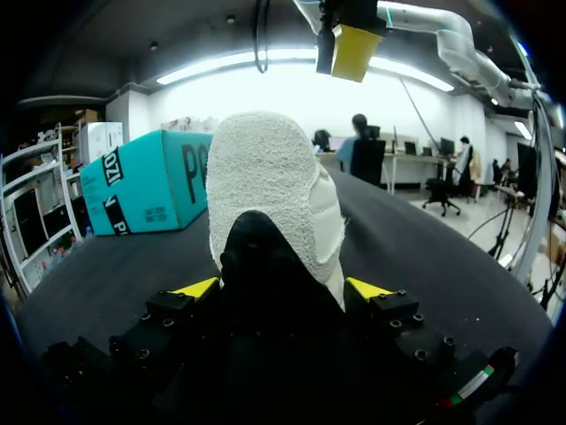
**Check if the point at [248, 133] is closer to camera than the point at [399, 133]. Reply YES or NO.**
YES

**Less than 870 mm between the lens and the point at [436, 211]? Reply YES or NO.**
NO

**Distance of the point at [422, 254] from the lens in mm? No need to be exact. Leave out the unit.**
151

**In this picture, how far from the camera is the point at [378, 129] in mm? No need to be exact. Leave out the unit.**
1771

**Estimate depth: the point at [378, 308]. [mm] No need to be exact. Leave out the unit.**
63

